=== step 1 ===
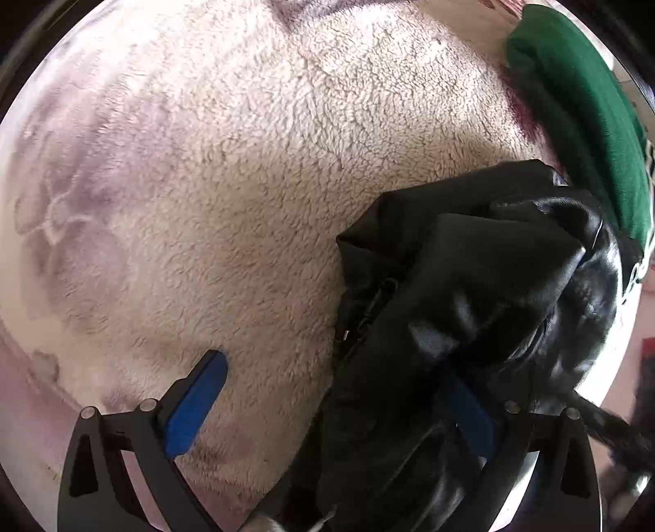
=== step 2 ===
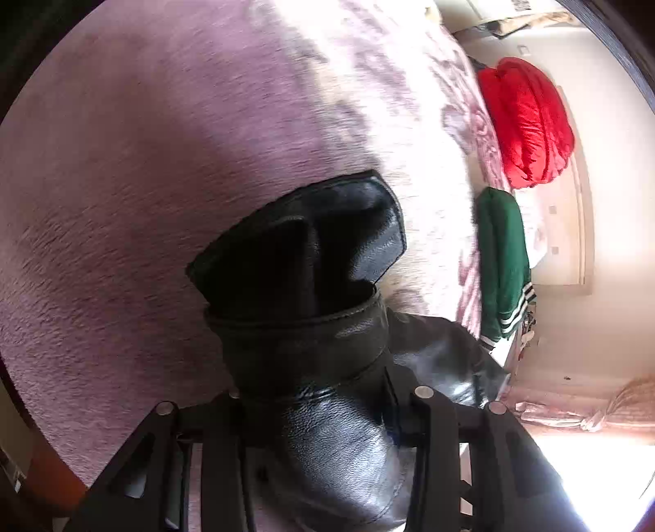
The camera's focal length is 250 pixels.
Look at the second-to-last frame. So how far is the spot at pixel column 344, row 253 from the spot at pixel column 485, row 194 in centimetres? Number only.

6.0

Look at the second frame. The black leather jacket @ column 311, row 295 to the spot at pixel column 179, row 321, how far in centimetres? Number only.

7.1

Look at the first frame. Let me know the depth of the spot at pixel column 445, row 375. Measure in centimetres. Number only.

8.6

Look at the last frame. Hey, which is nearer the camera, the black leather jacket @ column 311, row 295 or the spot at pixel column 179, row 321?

black leather jacket @ column 311, row 295

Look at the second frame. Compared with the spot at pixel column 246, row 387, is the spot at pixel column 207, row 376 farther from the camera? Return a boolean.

true

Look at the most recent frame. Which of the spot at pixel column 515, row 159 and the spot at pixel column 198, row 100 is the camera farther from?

spot at pixel column 515, row 159

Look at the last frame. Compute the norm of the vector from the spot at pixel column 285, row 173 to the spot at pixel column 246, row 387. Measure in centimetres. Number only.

12.2

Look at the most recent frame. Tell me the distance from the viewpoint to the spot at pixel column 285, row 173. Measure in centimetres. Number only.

14.7

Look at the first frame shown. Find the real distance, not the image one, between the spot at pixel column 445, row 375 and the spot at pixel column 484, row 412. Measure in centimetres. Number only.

2.5

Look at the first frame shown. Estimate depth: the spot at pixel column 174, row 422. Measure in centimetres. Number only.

6.1

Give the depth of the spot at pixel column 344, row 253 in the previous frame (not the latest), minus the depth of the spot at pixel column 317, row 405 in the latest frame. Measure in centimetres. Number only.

2.1

